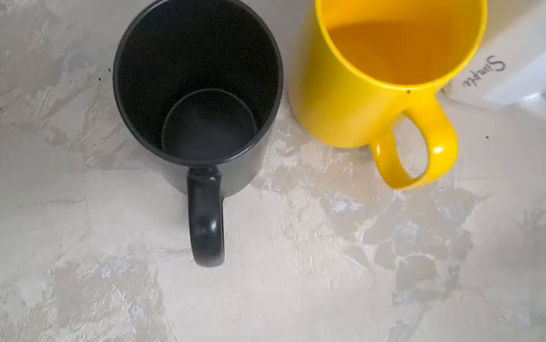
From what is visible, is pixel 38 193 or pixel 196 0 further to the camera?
pixel 38 193

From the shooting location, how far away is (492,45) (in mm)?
226

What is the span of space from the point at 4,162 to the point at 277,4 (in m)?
0.228

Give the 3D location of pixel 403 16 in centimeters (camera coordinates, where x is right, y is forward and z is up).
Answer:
(7.5, 24.4, 8.4)

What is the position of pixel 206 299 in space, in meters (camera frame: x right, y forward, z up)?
(-0.046, 0.245, -0.082)

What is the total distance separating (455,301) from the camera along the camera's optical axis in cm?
26.2

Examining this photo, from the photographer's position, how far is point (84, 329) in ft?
0.763

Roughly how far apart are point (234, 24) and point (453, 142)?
121 millimetres

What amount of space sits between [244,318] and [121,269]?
9.0cm

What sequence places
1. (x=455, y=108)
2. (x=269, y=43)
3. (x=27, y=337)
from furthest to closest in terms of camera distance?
1. (x=455, y=108)
2. (x=27, y=337)
3. (x=269, y=43)

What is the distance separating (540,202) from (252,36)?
0.755 ft

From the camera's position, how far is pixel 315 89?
0.220 m

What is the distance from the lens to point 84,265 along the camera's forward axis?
0.794 ft

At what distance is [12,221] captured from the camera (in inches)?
9.58

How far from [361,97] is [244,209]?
109 mm

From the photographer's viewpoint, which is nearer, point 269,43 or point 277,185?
point 269,43

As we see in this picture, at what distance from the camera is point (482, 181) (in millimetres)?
283

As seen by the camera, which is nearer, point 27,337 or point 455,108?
point 27,337

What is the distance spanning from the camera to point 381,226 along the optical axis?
0.269 meters

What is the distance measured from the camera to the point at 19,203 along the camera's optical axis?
0.247 meters

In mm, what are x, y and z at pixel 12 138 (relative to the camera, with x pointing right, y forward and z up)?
(-190, 256, 22)

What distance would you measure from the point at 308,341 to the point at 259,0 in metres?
0.234

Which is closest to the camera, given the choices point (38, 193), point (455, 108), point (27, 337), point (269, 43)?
point (269, 43)
